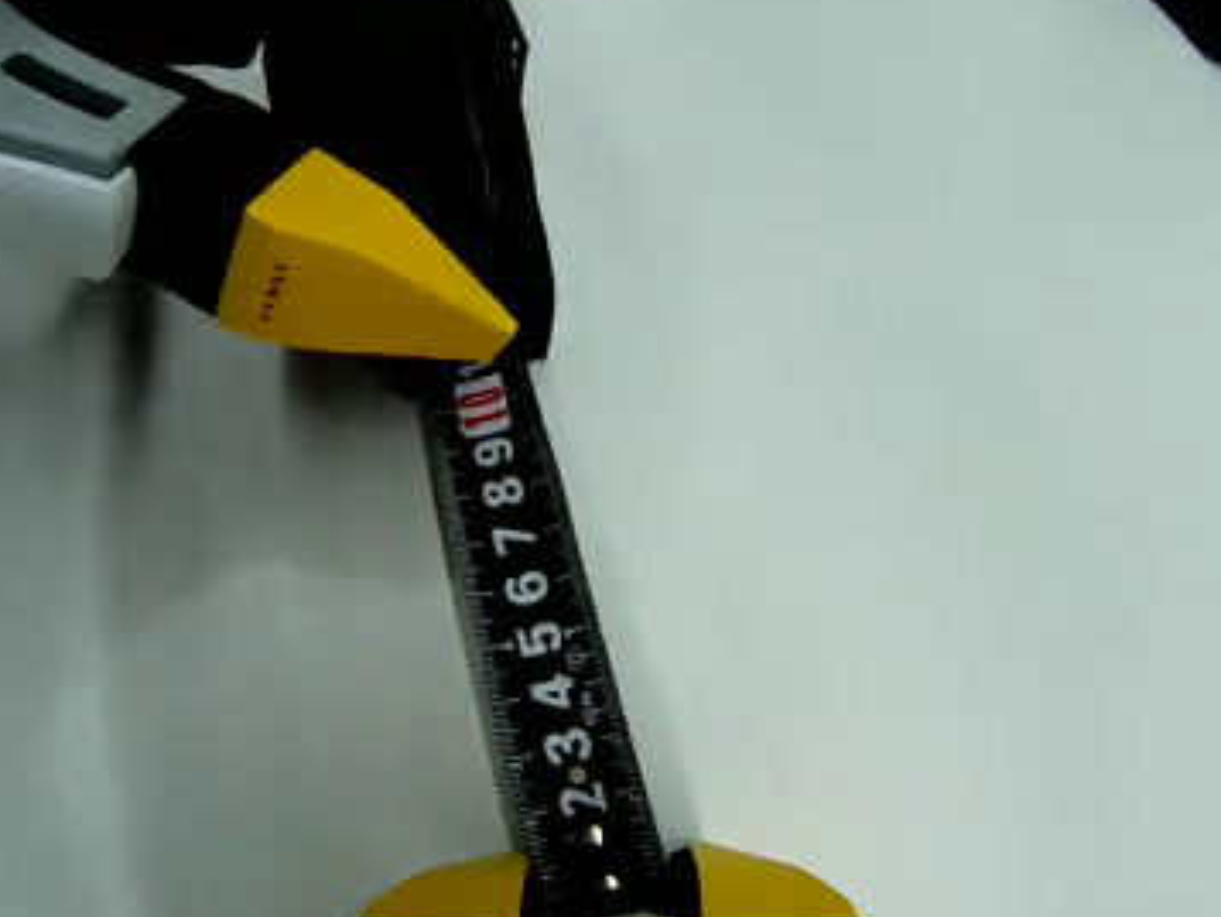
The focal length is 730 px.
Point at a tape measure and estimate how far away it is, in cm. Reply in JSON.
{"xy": [569, 768], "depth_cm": 11.0}
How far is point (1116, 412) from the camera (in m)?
0.15
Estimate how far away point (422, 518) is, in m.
0.15
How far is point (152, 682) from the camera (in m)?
0.14
